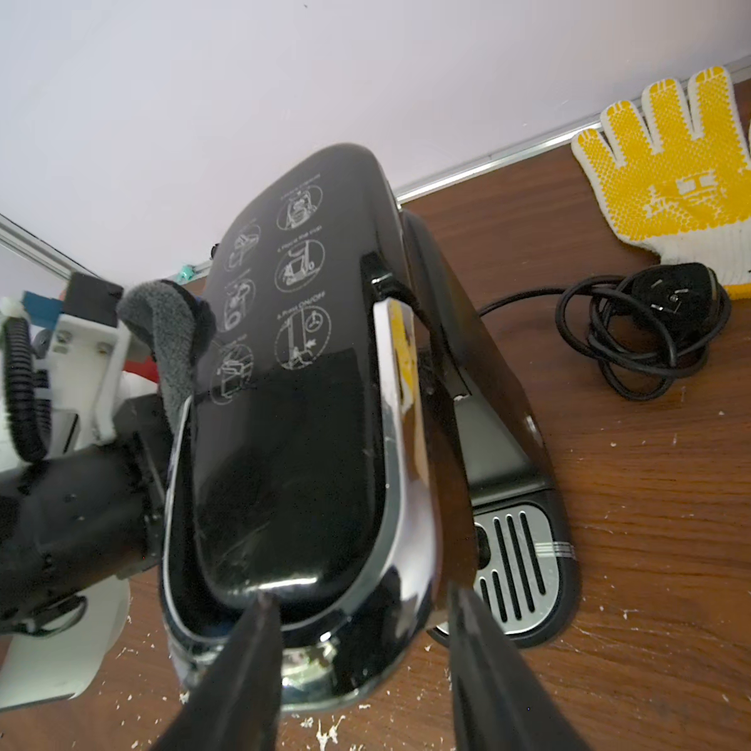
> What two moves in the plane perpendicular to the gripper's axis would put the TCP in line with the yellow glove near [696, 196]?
0.263 meters right; 0.060 meters up
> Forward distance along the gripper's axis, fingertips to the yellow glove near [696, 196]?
roughly 0.286 meters
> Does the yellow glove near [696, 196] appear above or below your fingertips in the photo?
above
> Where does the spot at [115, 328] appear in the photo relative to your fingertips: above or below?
above
